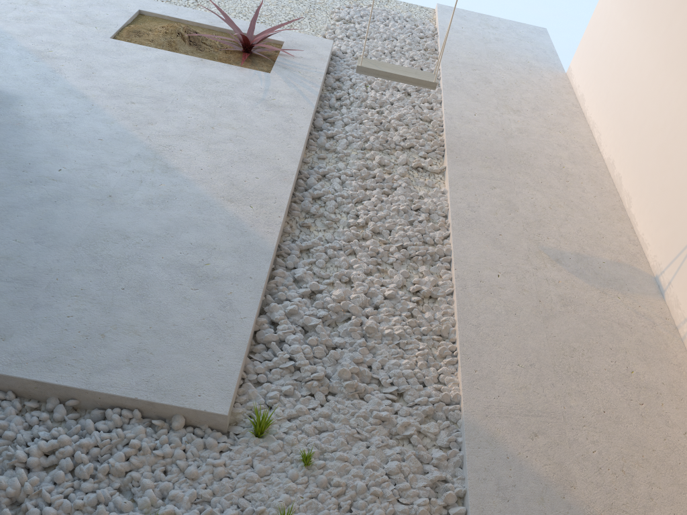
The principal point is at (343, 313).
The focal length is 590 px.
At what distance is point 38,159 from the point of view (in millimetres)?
2713

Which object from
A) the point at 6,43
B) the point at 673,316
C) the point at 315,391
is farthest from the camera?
the point at 6,43

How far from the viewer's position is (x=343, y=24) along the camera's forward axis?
482 centimetres

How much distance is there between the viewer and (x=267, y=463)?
1931 millimetres

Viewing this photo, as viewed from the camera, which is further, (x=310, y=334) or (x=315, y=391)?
(x=310, y=334)

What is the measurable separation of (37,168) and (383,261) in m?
1.63

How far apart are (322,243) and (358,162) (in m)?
0.77

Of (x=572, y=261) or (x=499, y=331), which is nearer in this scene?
(x=499, y=331)

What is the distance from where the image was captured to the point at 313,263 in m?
2.73

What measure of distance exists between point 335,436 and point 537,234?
172 cm

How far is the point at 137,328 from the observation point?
2.13 meters

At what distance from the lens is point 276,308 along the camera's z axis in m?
2.38

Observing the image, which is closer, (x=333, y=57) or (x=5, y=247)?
(x=5, y=247)

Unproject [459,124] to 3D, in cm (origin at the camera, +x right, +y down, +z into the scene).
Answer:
(76, -124, 388)

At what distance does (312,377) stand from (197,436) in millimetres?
460

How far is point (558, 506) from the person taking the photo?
1.99 meters

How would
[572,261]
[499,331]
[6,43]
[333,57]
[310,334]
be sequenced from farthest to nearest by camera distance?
[333,57] > [6,43] > [572,261] > [499,331] > [310,334]

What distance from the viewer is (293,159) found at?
311 cm

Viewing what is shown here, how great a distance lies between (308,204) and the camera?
297 centimetres

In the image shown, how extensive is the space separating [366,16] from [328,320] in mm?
3647

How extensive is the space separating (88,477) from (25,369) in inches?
16.9

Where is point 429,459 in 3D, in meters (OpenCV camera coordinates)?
(0.30, 0.51, 2.07)

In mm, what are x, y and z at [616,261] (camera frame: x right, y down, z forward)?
(1420, -269, 3084)
